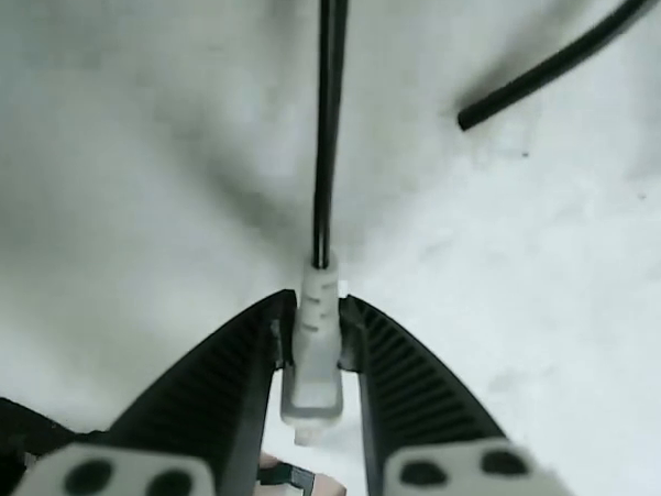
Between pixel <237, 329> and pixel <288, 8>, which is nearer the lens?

Pixel <288, 8>

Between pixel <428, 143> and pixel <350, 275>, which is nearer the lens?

Pixel <428, 143>

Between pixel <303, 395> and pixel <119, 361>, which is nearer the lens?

Pixel <303, 395>

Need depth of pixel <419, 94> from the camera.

9.4 centimetres

